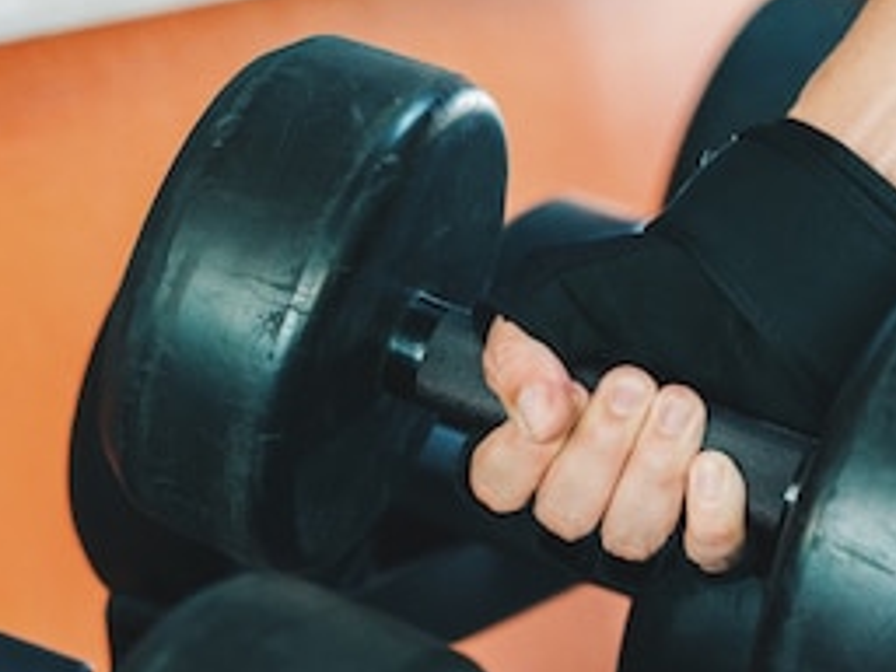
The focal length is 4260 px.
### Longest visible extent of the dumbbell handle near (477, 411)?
0.117 m or so.

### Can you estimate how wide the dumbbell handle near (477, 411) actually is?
About 0.029 m across.

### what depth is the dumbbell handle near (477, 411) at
The camera is 1.146 m from the dumbbell handle near (477, 411).

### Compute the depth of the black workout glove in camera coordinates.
Roughly 1.144 m from the viewpoint.

